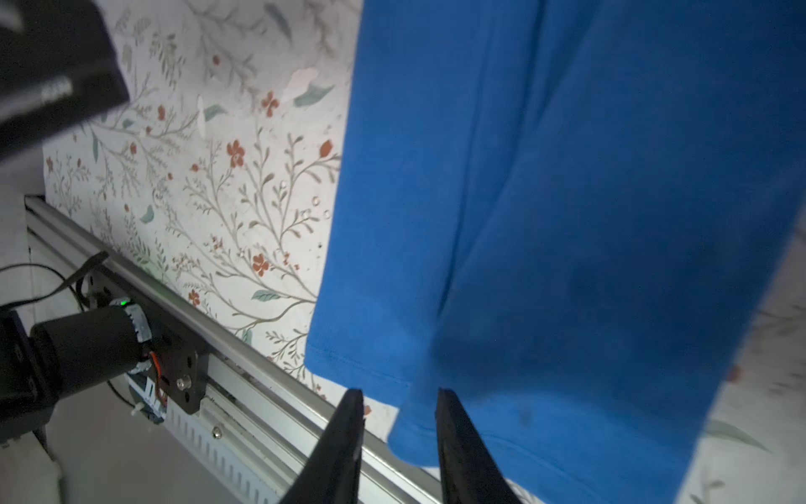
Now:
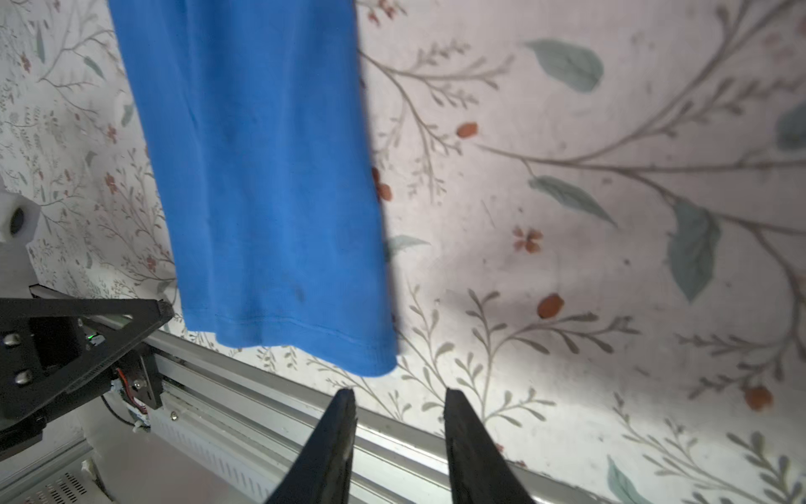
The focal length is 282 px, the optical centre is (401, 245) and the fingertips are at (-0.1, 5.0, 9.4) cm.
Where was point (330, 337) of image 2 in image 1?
[563, 480]
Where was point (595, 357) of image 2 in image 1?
out of view
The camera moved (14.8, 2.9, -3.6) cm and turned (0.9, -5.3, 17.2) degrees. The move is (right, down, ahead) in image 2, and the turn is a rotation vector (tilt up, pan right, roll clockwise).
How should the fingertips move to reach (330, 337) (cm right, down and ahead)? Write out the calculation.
Match in image 1: (563, 480)
Lens distortion: small
With the camera's turn undone = (563, 480) rotated by (-0.9, 5.3, -17.2) degrees = (672, 437)
Parallax in x = 672 − 330 = 342 px
Pixels from centre = 672 − 401 = 271 px
Depth = (focal length × move right − pixels from centre × move ahead) ÷ parallax = (282 × 14.8 − 271 × (-3.6)) ÷ 342 = (4173.6 − (-975.6)) ÷ 342 = 5149.2 ÷ 342 = 15.1 cm
Right of the camera ≈ -3.8 cm
Down from the camera ≈ 4.6 cm
From the fingertips = (right, down, depth) − fingertips = (-3.8, 4.6, 15.1) − (-0.1, 5.0, 9.4) = (-3.7, -0.4, 5.7) cm
Is that point where the fingertips would close? no
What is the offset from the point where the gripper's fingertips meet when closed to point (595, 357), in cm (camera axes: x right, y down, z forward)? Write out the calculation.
Match in image 1: out of view, so can't triangulate
Estimated depth ≈ 10.5 cm
Right of the camera ≈ 7.3 cm
Down from the camera ≈ 3.9 cm
From the fingertips = (right, down, depth) − fingertips = (7.3, 3.9, 10.5) − (-0.1, 5.0, 9.4) = (7.4, -1.1, 1.1) cm
Is that point where the fingertips would close? no
